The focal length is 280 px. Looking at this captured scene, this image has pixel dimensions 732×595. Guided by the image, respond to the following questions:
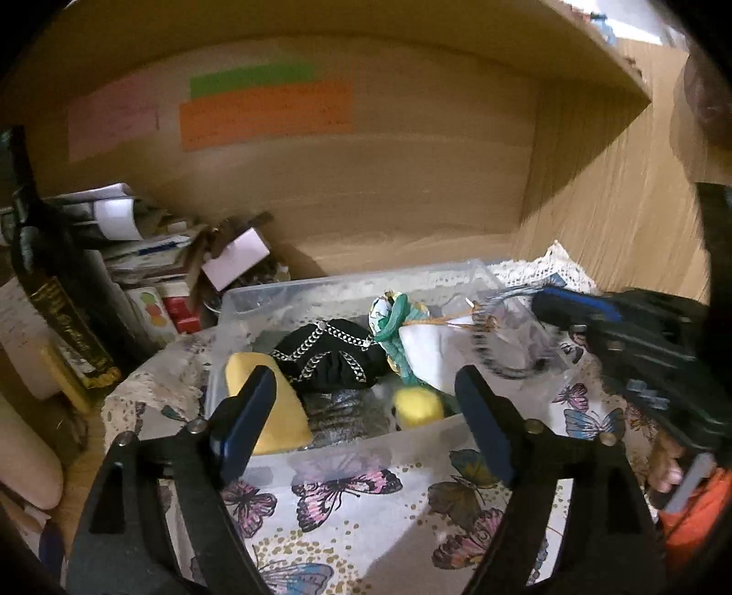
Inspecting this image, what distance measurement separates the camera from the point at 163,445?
0.061 meters

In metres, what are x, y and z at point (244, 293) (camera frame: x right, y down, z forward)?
(-0.107, -0.002, 0.233)

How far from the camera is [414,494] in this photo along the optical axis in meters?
0.163

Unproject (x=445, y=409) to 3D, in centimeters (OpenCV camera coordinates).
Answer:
(5.7, 8.1, 18.3)

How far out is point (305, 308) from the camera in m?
0.281

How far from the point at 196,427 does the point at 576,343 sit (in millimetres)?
375

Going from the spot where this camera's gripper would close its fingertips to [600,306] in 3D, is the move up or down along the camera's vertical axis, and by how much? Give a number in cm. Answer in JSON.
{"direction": "up", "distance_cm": 2.9}

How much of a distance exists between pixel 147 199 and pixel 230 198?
11.3 centimetres

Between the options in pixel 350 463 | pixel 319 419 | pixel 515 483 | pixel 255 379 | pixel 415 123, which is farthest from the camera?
pixel 415 123

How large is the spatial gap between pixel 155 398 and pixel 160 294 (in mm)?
105

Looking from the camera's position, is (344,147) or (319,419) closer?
(319,419)

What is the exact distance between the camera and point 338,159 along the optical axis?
31.2cm

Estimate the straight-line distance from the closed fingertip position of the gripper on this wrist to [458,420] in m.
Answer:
0.067

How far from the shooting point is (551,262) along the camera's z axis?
0.382 m

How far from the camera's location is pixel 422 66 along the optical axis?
0.853ft

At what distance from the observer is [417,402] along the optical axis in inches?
7.15

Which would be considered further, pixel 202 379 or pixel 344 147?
pixel 344 147

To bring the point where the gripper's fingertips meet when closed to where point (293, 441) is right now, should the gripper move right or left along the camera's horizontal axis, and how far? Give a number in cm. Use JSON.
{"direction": "left", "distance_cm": 4.0}

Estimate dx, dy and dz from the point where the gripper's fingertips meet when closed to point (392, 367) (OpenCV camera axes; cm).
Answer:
(2.2, 2.5, 10.0)

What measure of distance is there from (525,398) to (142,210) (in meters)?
0.397

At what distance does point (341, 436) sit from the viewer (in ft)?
0.593

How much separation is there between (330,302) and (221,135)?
0.228m

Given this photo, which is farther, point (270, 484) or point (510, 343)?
point (510, 343)

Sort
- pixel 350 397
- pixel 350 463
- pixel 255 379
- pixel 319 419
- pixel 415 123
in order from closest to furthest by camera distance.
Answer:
1. pixel 255 379
2. pixel 350 463
3. pixel 319 419
4. pixel 350 397
5. pixel 415 123

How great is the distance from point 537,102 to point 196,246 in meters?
0.536

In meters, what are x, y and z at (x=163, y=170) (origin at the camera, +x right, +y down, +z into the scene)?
(-0.237, -0.147, 0.242)

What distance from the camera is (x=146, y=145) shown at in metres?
0.214
